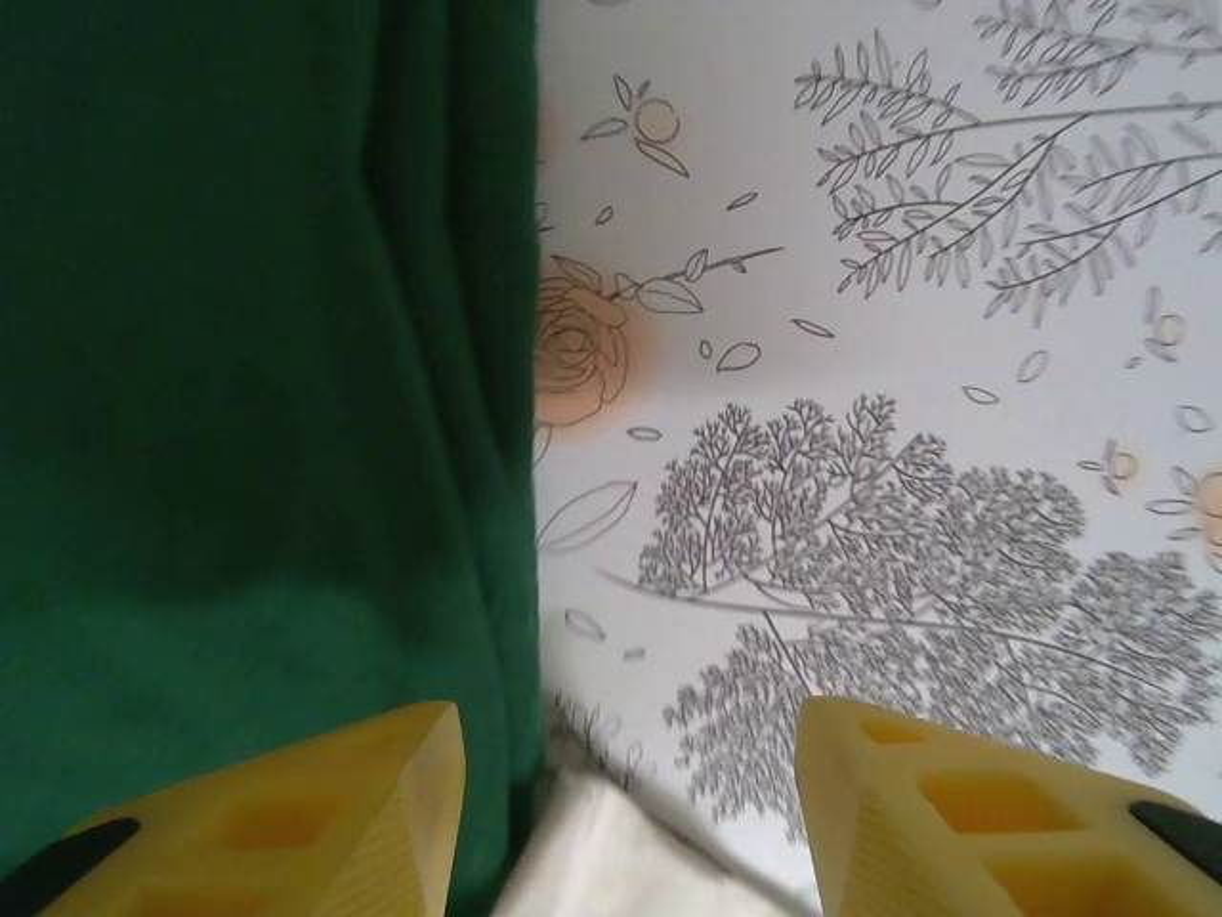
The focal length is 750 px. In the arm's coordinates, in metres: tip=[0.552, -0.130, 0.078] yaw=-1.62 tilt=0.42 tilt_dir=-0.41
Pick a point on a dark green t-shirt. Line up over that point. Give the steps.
Dark green t-shirt: pixel (270, 201)
Spot straight below the gripper: (590, 628)
Error right in the image ≈ -0.046 m
Error up in the image ≈ 0.070 m
Image right, in the arm's axes = (cos(yaw), sin(yaw)) = (cos(-1.62), sin(-1.62)) = (-0.049, -0.999)
Image up, in the arm's axes = (-sin(yaw), cos(yaw)) = (0.999, -0.049)
Move = error right × image right + error up × image up = -0.046 × (-0.049, -0.999) + 0.070 × (0.999, -0.049) = (0.072, 0.043) m
Goal = tip + move = (0.552, -0.130) + (0.072, 0.043) = (0.624, -0.087) m
Distance to move = √(0.072² + 0.043²) = 0.084 m
Lined up already (within 0.02 m)? 0.084 ≥ 0.02, so no
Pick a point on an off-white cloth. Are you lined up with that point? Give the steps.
Off-white cloth: pixel (596, 860)
Spot straight below the gripper: (590, 628)
Error right in the image ≈ 0.000 m
Error up in the image ≈ -0.048 m
Image right, in the arm's axes = (cos(yaw), sin(yaw)) = (cos(-1.62), sin(-1.62)) = (-0.049, -0.999)
Image up, in the arm's axes = (-sin(yaw), cos(yaw)) = (0.999, -0.049)
Move = error right × image right + error up × image up = 0.000 × (-0.049, -0.999) + (-0.048) × (0.999, -0.049) = (-0.048, 0.002) m
Goal = tip + move = (0.552, -0.130) + (-0.048, 0.002) = (0.504, -0.128) m
Distance to move = √((-0.048)² + 0.002²) = 0.048 m
Lined up (within 0.02 m)? 0.048 ≥ 0.02, so no
